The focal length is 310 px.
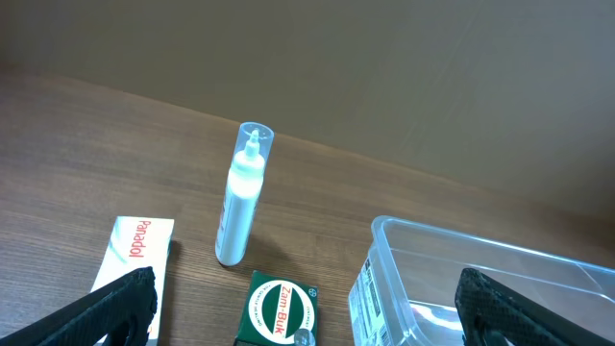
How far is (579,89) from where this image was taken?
0.588 m

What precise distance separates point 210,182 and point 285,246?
0.141 metres

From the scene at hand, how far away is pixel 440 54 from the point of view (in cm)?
54.9

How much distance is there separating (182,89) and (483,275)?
1.939ft

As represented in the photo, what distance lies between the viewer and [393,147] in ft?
2.115

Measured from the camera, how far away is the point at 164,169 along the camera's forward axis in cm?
40.9

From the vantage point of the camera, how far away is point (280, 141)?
58.7 centimetres

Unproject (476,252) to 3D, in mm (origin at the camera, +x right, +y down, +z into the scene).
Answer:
(164, 77, 303)

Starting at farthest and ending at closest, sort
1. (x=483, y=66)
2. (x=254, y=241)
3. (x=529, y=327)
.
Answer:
(x=483, y=66), (x=254, y=241), (x=529, y=327)

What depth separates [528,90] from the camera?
58.7 centimetres

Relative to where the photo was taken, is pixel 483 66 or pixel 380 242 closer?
pixel 380 242

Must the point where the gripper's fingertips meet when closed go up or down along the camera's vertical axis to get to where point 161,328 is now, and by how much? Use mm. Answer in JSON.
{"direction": "down", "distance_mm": 85}

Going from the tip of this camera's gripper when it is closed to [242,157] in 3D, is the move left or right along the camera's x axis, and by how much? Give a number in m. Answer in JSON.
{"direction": "left", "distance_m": 0.055}

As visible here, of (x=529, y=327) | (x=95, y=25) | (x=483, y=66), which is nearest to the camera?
(x=529, y=327)

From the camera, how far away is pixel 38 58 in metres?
0.537

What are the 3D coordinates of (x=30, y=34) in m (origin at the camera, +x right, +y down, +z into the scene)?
(-0.465, -0.233, 0.517)

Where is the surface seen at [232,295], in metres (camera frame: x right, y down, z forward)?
(-0.069, 0.110, 0.281)

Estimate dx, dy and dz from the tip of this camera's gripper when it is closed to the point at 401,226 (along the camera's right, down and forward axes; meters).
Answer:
(0.084, 0.014, 0.185)

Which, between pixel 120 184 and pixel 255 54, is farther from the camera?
pixel 255 54

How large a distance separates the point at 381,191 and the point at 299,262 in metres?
0.249

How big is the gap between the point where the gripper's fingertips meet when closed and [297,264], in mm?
251

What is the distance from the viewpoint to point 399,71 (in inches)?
22.20

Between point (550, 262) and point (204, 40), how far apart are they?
570 mm

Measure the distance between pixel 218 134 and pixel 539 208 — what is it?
2.376 ft

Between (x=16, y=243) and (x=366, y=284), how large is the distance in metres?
0.294

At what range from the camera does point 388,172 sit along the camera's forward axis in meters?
0.621
